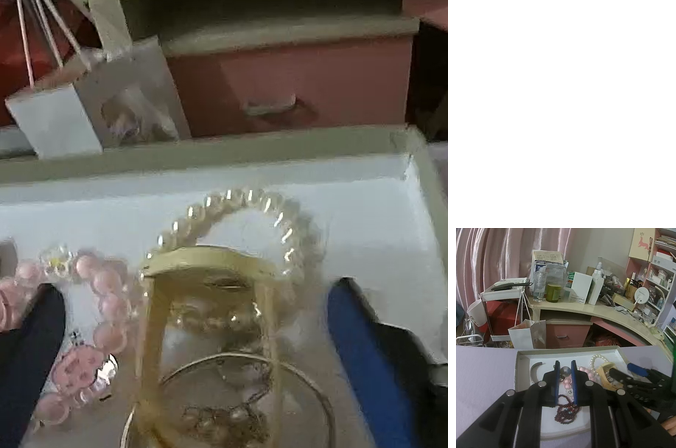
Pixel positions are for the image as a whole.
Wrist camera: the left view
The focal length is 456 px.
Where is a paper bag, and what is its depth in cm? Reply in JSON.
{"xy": [88, 112], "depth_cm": 48.0}
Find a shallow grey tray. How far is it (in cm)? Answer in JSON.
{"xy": [442, 223], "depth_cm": 15.6}
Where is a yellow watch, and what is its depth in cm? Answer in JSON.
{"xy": [210, 275], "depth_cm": 15.2}
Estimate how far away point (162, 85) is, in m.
0.534
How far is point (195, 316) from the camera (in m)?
0.165
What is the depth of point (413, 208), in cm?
18.1
